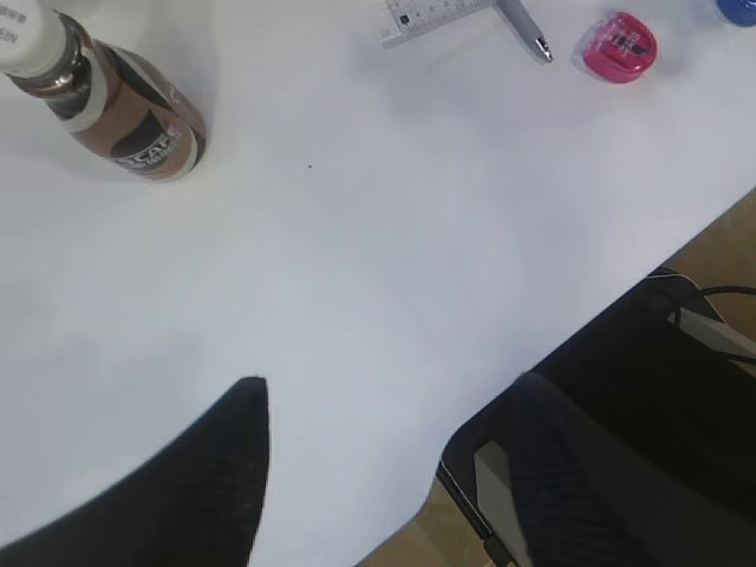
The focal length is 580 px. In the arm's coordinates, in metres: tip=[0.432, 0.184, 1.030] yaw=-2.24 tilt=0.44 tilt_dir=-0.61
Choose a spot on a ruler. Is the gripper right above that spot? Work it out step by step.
Ruler: at (416, 23)
Spot straight below the gripper: (393, 340)
Gap right in the picture ≈ 0.013 m
Gap up in the picture ≈ 0.211 m
Picture right, in the arm's axes = (cos(yaw), sin(yaw)) = (cos(-2.24), sin(-2.24)) = (-0.620, -0.784)
Picture up, in the arm's axes = (-sin(yaw), cos(yaw)) = (0.784, -0.620)
Move = gap right × picture right + gap up × picture up = 0.013 × (-0.620, -0.784) + 0.211 × (0.784, -0.620) = (0.157, -0.141) m
Target = tip + move = (0.432, 0.184) + (0.157, -0.141) = (0.589, 0.043) m
Length of the move = √(0.157² + (-0.141)²) = 0.211 m
Lined up (within 0.02 m)? 0.211 ≥ 0.02, so no
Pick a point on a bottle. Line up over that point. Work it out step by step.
Bottle: at (111, 99)
Spot straight below the gripper: (393, 340)
Gap right in the picture ≈ -0.134 m
Gap up in the picture ≈ 0.118 m
Picture right, in the arm's axes = (cos(yaw), sin(yaw)) = (cos(-2.24), sin(-2.24)) = (-0.620, -0.784)
Picture up, in the arm's axes = (-sin(yaw), cos(yaw)) = (0.784, -0.620)
Move = gap right × picture right + gap up × picture up = -0.134 × (-0.620, -0.784) + 0.118 × (0.784, -0.620) = (0.176, 0.032) m
Target = tip + move = (0.432, 0.184) + (0.176, 0.032) = (0.608, 0.216) m
Length of the move = √(0.176² + 0.032²) = 0.179 m
Lined up before moving (within 0.02 m)? 0.179 ≥ 0.02, so no
